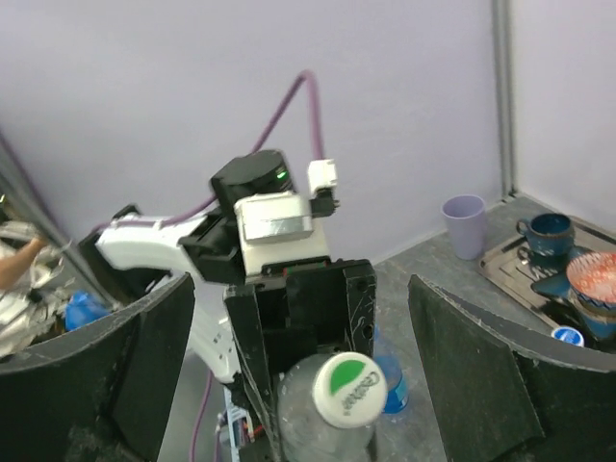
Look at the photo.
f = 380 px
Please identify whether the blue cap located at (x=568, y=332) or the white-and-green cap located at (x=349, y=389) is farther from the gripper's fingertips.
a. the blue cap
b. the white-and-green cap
a
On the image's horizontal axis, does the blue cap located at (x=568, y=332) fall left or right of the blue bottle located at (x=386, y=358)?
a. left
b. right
b
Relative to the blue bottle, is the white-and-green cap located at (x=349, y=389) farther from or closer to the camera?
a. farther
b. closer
b
